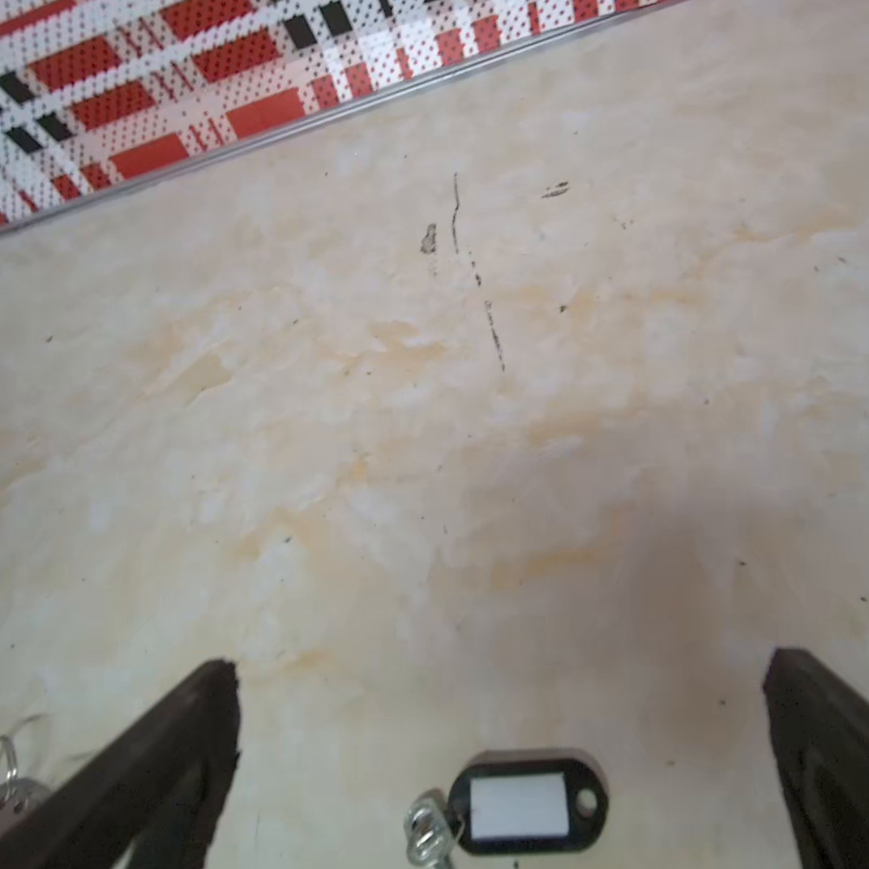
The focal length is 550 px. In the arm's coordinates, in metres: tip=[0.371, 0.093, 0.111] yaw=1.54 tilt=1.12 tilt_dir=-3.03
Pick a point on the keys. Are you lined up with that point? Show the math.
Keys: at (524, 811)
Spot straight below the gripper: (583, 752)
Gap right in the picture ≈ -0.019 m
Gap up in the picture ≈ -0.014 m
Picture right, in the arm's axes = (cos(yaw), sin(yaw)) = (cos(1.54), sin(1.54)) = (0.031, 1.000)
Picture up, in the arm's axes = (-sin(yaw), cos(yaw)) = (-1.000, 0.031)
Move = gap right * picture right + gap up * picture up = -0.019 * (0.031, 1.000) + (-0.014) * (-1.000, 0.031) = (0.013, -0.019) m
Goal = tip + move = (0.371, 0.093) + (0.013, -0.019) = (0.384, 0.074) m
Length of the move = sqrt(0.013^2 + (-0.019)^2) = 0.023 m
Lined up (within 0.02 m)? 0.023 >= 0.02, so no
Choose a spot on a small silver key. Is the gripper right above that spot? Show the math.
Small silver key: at (425, 837)
Spot straight below the gripper: (583, 752)
Gap right in the picture ≈ -0.050 m
Gap up in the picture ≈ -0.020 m
Picture right, in the arm's axes = (cos(yaw), sin(yaw)) = (cos(1.54), sin(1.54)) = (0.031, 1.000)
Picture up, in the arm's axes = (-sin(yaw), cos(yaw)) = (-1.000, 0.031)
Move = gap right * picture right + gap up * picture up = -0.050 * (0.031, 1.000) + (-0.020) * (-1.000, 0.031) = (0.018, -0.051) m
Goal = tip + move = (0.371, 0.093) + (0.018, -0.051) = (0.389, 0.042) m
Length of the move = sqrt(0.018^2 + (-0.051)^2) = 0.054 m
Lined up (within 0.02 m)? 0.054 >= 0.02, so no
